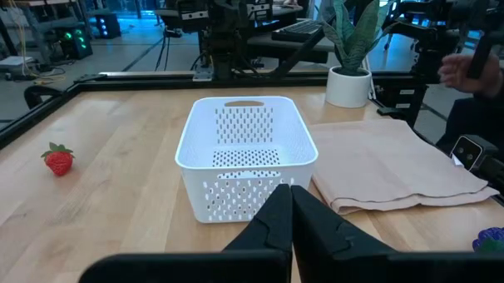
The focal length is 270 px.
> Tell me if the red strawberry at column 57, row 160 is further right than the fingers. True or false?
false
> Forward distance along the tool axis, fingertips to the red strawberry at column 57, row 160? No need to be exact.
Approximately 24 centimeters.
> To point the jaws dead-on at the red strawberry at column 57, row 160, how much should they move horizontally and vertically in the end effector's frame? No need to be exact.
Left 30 centimeters and down 8 centimeters.
